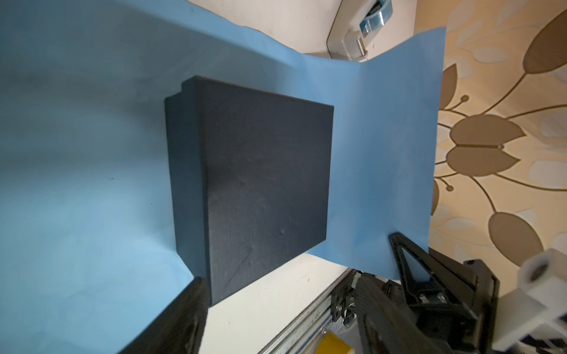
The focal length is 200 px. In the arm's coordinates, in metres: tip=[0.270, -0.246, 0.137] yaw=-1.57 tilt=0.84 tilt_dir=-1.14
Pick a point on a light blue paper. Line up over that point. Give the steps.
Light blue paper: pixel (95, 60)
Spot straight below the gripper: (226, 251)
Error right in the picture ≈ -0.047 m
Error up in the picture ≈ 0.115 m
Picture right, in the arm's axes = (cos(yaw), sin(yaw)) = (cos(-1.57), sin(-1.57)) = (0.001, -1.000)
Picture up, in the arm's axes = (-sin(yaw), cos(yaw)) = (1.000, 0.001)
Move = error right × picture right + error up × picture up = -0.047 × (0.001, -1.000) + 0.115 × (1.000, 0.001) = (0.115, 0.047) m
Target = tip + move = (0.270, -0.246) + (0.115, 0.047) = (0.385, -0.199) m
Length of the move = √(0.115² + 0.047²) = 0.124 m
Lined up already (within 0.02 m)? 0.124 ≥ 0.02, so no
